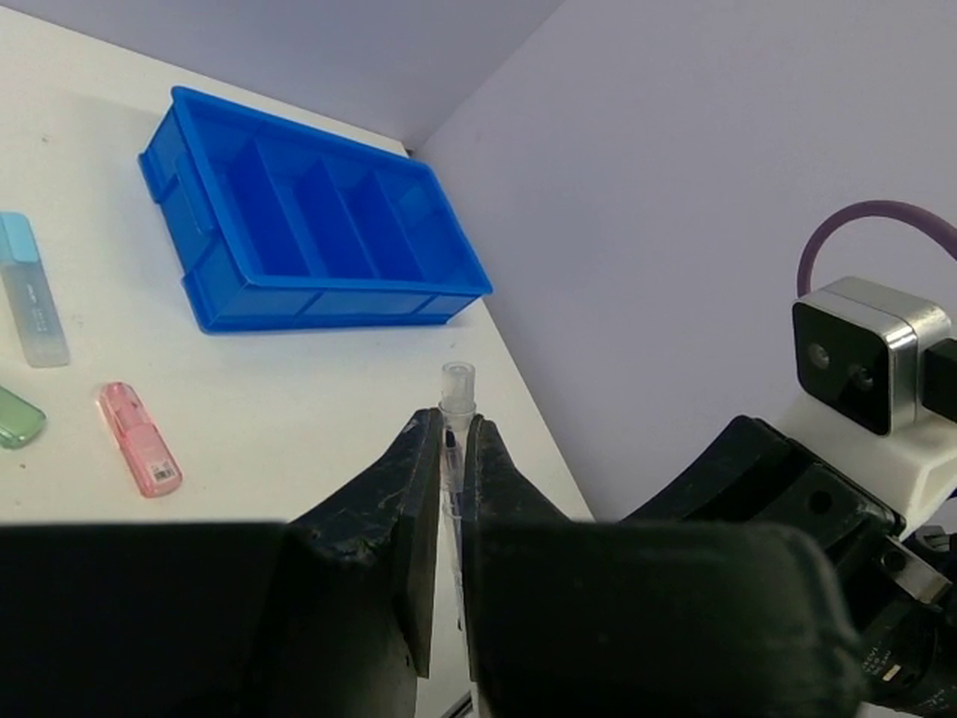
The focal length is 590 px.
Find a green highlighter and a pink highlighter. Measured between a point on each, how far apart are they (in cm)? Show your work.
Green highlighter: pixel (21, 419), depth ≈ 34.9 cm
Pink highlighter: pixel (157, 474), depth ≈ 39.0 cm
Difference across the image ≈ 7.2 cm
Depth difference = 39.0 − 34.9 = 4.1 cm
Total distance = √(difference across the image² + depth difference²) = √(7.2² + 4.1²) = 8.3 cm
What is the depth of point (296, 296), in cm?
50.4
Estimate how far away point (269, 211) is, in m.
0.56
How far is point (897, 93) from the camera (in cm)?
60.9
